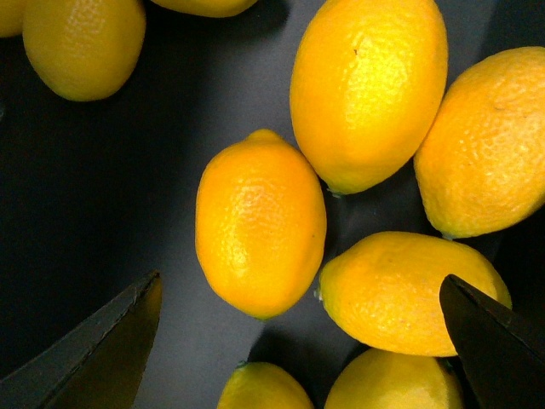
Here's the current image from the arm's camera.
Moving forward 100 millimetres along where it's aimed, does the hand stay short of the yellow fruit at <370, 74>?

no

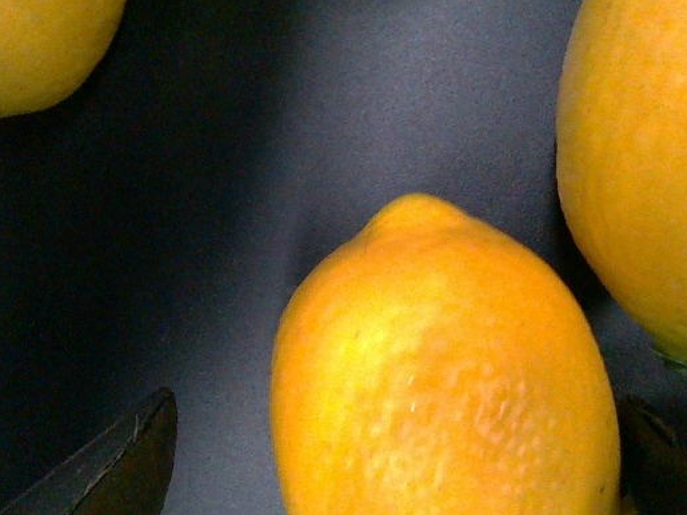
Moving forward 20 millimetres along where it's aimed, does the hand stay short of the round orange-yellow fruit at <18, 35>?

yes

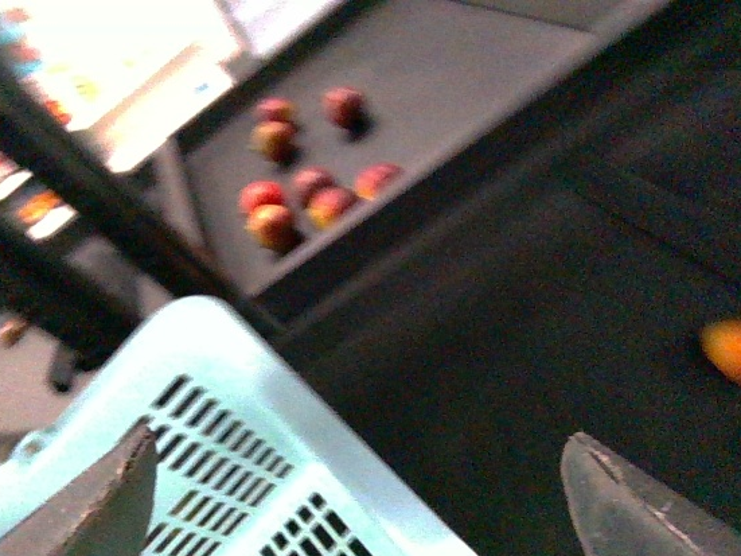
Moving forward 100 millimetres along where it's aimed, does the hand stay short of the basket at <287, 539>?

yes

